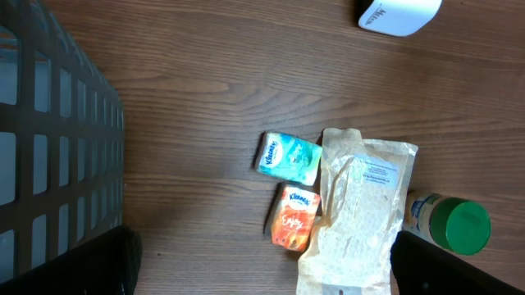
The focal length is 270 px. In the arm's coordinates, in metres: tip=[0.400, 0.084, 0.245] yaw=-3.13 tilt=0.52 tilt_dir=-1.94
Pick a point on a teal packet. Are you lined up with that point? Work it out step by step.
Teal packet: at (287, 161)
Where the gripper would land: (222, 178)
Gap right in the image ≈ 0.076 m
Gap up in the image ≈ 0.023 m
Image right, in the arm's axes = (cos(yaw), sin(yaw)) = (cos(-3.13), sin(-3.13)) = (-1.000, -0.012)
Image up, in the arm's axes = (-sin(yaw), cos(yaw)) = (0.012, -1.000)
Move = gap right × image right + gap up × image up = 0.076 × (-1.000, -0.012) + 0.023 × (0.012, -1.000) = (-0.076, -0.024) m
New position = tip + move = (0.400, 0.084) + (-0.076, -0.024) = (0.324, 0.060) m
Distance to move = √((-0.076)² + (-0.024)²) = 0.080 m
Lined up (within 0.02 m)? 0.080 ≥ 0.02, so no
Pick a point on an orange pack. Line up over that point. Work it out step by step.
Orange pack: at (290, 220)
Where the gripper would land: (222, 178)
Gap right in the image ≈ 0.082 m
Gap up in the image ≈ -0.052 m
Image right, in the arm's axes = (cos(yaw), sin(yaw)) = (cos(-3.13), sin(-3.13)) = (-1.000, -0.012)
Image up, in the arm's axes = (-sin(yaw), cos(yaw)) = (0.012, -1.000)
Move = gap right × image right + gap up × image up = 0.082 × (-1.000, -0.012) + (-0.052) × (0.012, -1.000) = (-0.083, 0.051) m
New position = tip + move = (0.400, 0.084) + (-0.083, 0.051) = (0.317, 0.135) m
Distance to move = √((-0.083)² + 0.051²) = 0.097 m
Lined up before moving (within 0.02 m)? 0.097 ≥ 0.02, so no
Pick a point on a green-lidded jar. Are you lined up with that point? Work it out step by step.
Green-lidded jar: at (447, 220)
Where the gripper would land: (222, 178)
Gap right in the image ≈ 0.259 m
Gap up in the image ≈ -0.044 m
Image right, in the arm's axes = (cos(yaw), sin(yaw)) = (cos(-3.13), sin(-3.13)) = (-1.000, -0.012)
Image up, in the arm's axes = (-sin(yaw), cos(yaw)) = (0.012, -1.000)
Move = gap right × image right + gap up × image up = 0.259 × (-1.000, -0.012) + (-0.044) × (0.012, -1.000) = (-0.260, 0.041) m
New position = tip + move = (0.400, 0.084) + (-0.260, 0.041) = (0.140, 0.125) m
Distance to move = √((-0.260)² + 0.041²) = 0.263 m
Lined up (within 0.02 m)? 0.263 ≥ 0.02, so no
